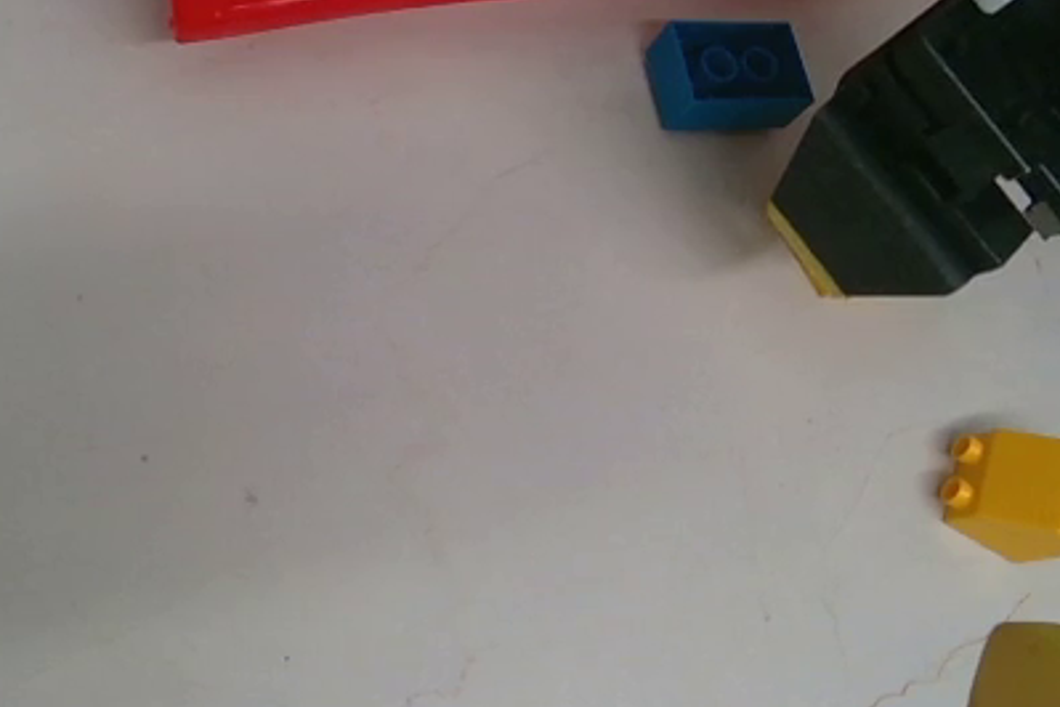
Which direction word would guide someone correctly about where the blue lego seen at 721,75 is relative to the yellow lego seen at 1026,495, right or left?
left
For someone facing the camera, would it be right to tell them the yellow lego seen at 1026,495 is on their left compared to the blue lego seen at 721,75?
yes
